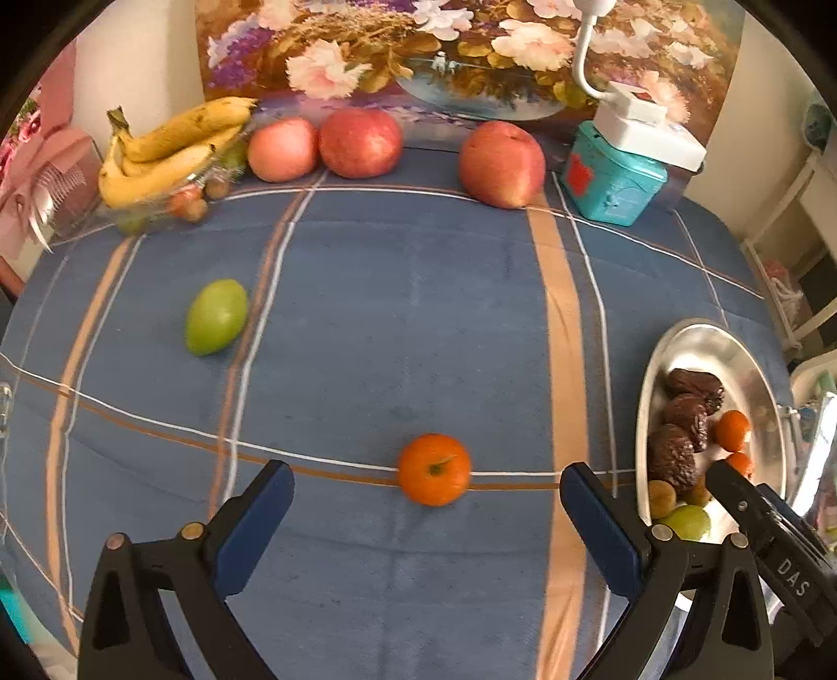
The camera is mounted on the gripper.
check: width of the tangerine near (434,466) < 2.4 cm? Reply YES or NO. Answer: NO
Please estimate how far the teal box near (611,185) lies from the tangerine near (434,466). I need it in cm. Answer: about 26 cm
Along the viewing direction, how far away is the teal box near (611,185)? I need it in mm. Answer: about 209 mm
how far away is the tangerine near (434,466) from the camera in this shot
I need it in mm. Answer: about 140 mm
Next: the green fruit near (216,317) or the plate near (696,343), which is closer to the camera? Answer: the green fruit
